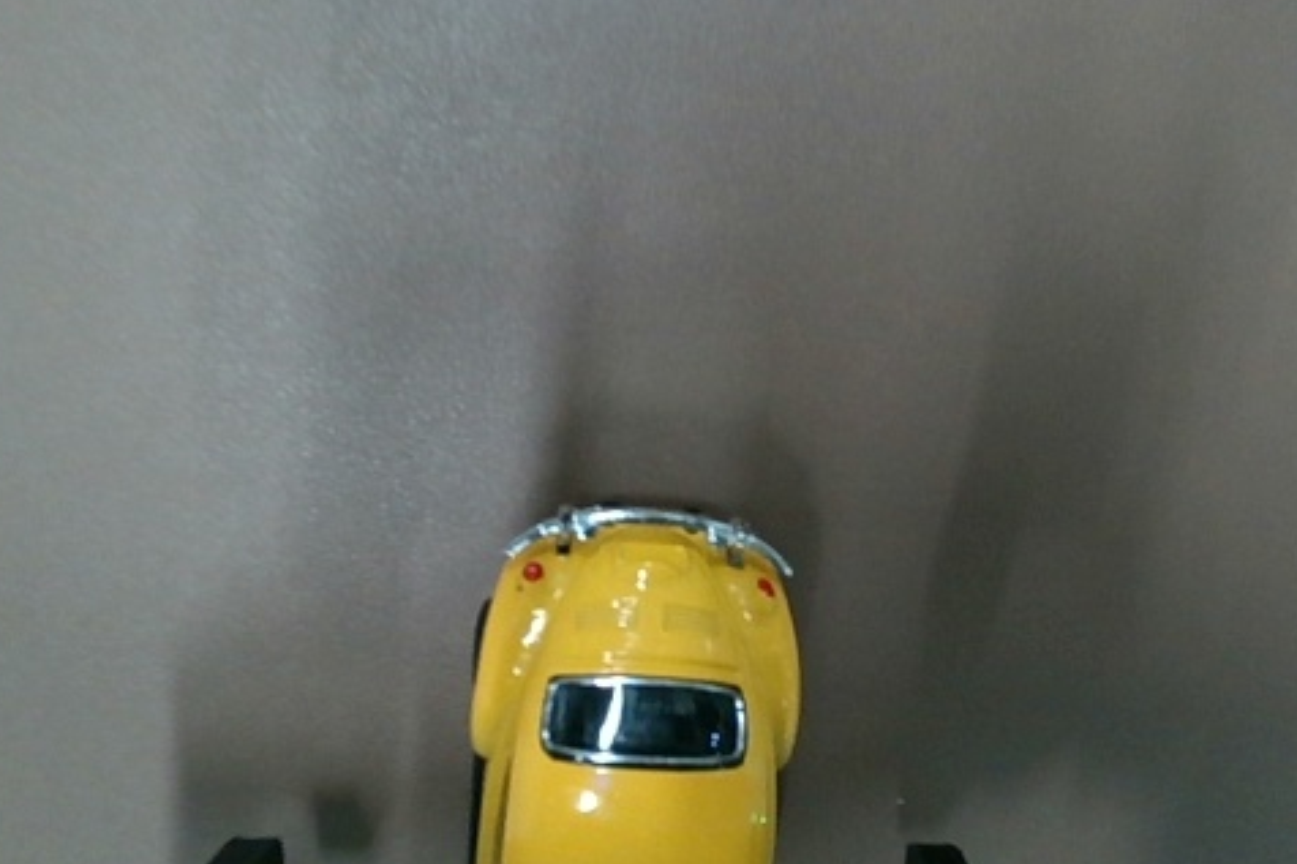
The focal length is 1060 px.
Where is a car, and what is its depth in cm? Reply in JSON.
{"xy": [636, 710], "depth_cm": 12.7}
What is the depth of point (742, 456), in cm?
15.6
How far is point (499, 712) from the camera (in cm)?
13.7
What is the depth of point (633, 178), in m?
0.15
